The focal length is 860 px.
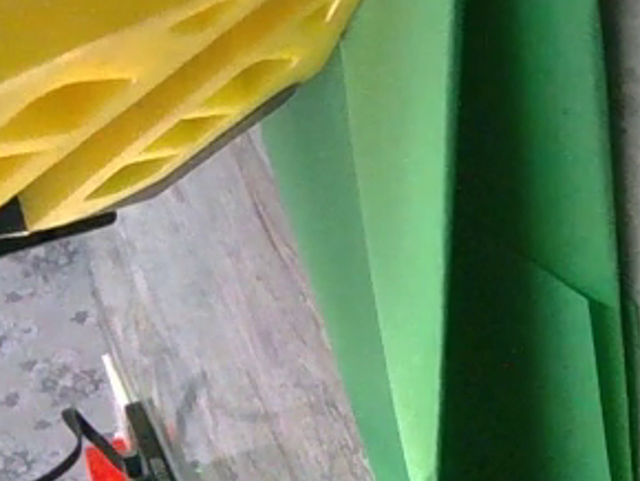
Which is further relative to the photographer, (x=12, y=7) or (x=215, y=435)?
(x=215, y=435)

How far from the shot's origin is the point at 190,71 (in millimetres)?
92

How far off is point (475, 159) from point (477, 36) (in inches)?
0.47

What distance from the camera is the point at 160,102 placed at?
3.79 inches

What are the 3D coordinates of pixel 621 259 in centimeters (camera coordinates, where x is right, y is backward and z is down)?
(2.5, -6.9, 0.2)

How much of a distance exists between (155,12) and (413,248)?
0.035 meters

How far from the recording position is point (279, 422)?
0.197 meters

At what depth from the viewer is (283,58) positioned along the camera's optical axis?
4.06 inches

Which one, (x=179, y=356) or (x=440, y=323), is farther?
(x=179, y=356)

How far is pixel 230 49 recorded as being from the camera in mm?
89

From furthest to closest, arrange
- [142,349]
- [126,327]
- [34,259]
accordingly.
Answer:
[34,259]
[126,327]
[142,349]

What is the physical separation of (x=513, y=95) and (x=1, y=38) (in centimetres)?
4.1

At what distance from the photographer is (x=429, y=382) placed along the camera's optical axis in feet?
0.298

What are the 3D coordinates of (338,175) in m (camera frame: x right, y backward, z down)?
(0.003, -0.122, -0.009)

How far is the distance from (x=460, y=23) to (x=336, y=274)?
61 millimetres

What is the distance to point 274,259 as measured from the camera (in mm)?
172

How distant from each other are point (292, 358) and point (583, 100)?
0.117m

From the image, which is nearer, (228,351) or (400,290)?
(400,290)

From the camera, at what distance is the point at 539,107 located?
0.071 meters

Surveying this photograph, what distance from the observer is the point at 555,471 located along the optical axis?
81 millimetres

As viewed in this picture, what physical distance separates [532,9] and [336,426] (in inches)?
4.06

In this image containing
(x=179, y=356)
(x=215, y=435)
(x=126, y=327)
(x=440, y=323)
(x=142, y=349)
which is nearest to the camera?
(x=440, y=323)

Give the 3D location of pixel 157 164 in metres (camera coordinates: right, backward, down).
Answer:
(-0.021, -0.120, -0.010)
